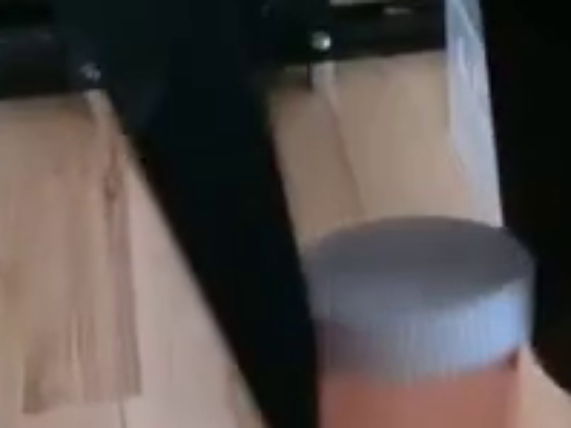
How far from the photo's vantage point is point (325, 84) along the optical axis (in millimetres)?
455

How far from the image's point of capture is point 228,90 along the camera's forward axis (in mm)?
77

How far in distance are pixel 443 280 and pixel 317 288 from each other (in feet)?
0.045

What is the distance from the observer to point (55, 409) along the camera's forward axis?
13.40 inches

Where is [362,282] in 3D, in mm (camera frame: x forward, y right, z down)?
(101, 9, 8)

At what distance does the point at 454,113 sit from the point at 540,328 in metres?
0.312

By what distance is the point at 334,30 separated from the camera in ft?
1.512

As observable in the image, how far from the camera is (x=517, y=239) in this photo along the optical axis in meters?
0.112

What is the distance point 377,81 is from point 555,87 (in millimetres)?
358

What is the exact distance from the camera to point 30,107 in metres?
0.452

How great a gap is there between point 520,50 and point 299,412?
0.158 feet

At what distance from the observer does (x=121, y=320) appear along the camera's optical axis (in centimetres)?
36.6

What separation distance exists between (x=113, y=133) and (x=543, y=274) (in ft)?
1.145

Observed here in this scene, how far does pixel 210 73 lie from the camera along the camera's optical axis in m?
0.076

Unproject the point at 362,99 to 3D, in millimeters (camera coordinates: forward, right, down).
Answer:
(447, 38, -53)

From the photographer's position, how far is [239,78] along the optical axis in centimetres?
7.6

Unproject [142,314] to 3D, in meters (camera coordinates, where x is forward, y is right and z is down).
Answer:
(0.368, -0.054, 0.040)

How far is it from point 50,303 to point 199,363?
0.220ft
